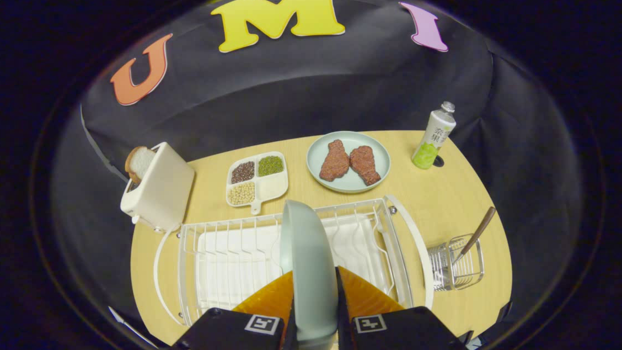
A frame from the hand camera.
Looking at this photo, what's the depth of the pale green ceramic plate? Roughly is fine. 407 mm.
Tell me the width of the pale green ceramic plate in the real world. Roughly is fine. 212 mm wide.
